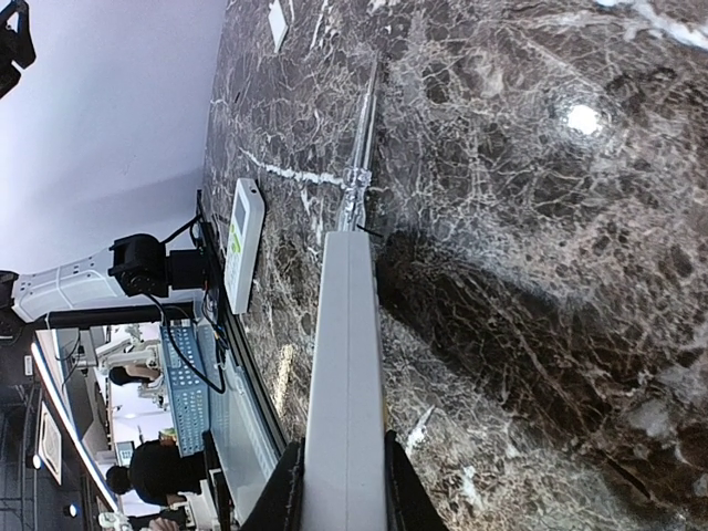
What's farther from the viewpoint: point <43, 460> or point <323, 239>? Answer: Point <43, 460>.
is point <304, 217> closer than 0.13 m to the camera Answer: No.
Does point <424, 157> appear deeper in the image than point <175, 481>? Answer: No.
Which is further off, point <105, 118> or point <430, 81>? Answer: Point <105, 118>.
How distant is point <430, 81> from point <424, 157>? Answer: About 0.031 m.
